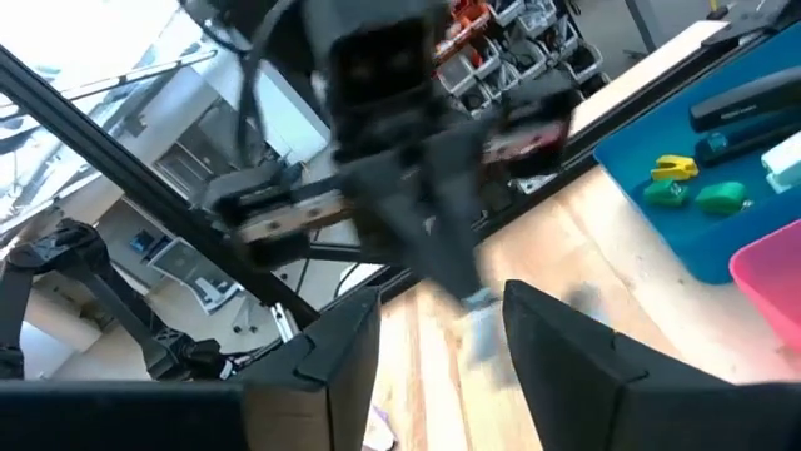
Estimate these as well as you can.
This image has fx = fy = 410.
**Depth of the black stapler at [755, 104] from the viewer, in centimeters?**
About 35.4cm.

**Compute the distance from the fingertips to the small yellow stapler at [677, 168]. [centimeters]**
About 40.5cm.

**To point my fingers straight at the black stapler at [755, 104], up or down in my image?**
Up.

**Operator question: is the black stapler at [755, 104] to the gripper's left in this view? True or false?**
False.

